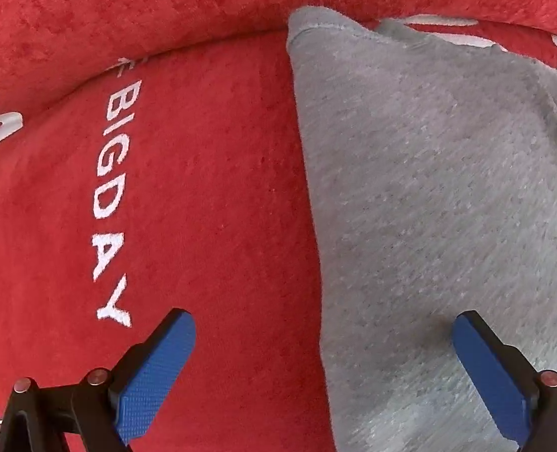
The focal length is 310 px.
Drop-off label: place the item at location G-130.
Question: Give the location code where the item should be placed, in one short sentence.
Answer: The item should be placed at location G-130.

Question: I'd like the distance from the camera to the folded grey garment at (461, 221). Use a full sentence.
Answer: In camera coordinates, the folded grey garment at (461, 221) has a depth of 11.5 cm.

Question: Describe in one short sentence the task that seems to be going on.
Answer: A gripper seems to be handling or folding a grey piece of fabric on a red cloth.

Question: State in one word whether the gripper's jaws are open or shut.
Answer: Open

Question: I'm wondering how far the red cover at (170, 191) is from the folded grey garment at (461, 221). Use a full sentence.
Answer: Between the folded grey garment at (461, 221) and the red cover at (170, 191), the distance is 17.1 cm.

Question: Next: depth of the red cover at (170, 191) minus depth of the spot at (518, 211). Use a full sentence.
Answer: Measured from the camera, the red cover at (170, 191) sits behind the spot at (518, 211) by 8.4 cm.

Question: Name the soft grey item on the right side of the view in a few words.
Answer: A grey cloth or garment

